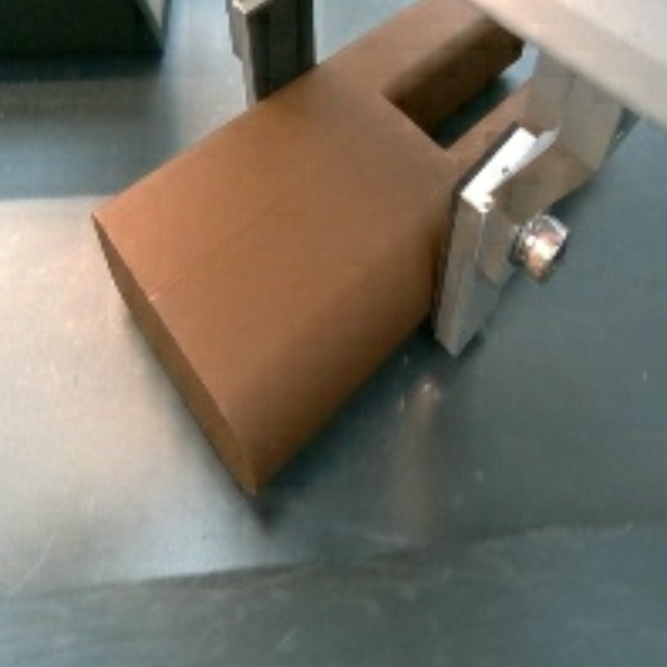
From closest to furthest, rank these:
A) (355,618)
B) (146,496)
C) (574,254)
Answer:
(355,618) → (146,496) → (574,254)

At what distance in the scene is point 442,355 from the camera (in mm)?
139

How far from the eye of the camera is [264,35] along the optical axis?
14.5 centimetres

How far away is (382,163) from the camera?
13.8 cm

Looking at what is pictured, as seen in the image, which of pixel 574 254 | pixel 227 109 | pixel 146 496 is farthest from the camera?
pixel 227 109

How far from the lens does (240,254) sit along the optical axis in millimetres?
124

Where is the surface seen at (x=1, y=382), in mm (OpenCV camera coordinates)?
(-83, 9, 132)

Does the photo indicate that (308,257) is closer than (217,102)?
Yes

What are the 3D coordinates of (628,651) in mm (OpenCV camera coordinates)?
(46, 37, 82)

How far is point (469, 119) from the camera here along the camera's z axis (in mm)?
187

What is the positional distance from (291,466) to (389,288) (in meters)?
0.039

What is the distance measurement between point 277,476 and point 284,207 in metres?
0.049

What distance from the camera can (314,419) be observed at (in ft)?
0.401

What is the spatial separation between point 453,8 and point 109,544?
6.26 inches

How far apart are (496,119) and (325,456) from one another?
0.299 ft

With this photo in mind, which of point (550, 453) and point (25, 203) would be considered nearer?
point (550, 453)

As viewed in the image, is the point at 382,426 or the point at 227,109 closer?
the point at 382,426

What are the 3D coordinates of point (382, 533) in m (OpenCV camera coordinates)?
(0.011, 0.034, 0.119)

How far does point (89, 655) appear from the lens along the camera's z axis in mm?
87

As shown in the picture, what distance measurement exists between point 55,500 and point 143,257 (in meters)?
0.046

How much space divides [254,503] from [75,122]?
0.119 metres

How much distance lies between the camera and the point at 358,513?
0.121m

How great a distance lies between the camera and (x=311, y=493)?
122 millimetres
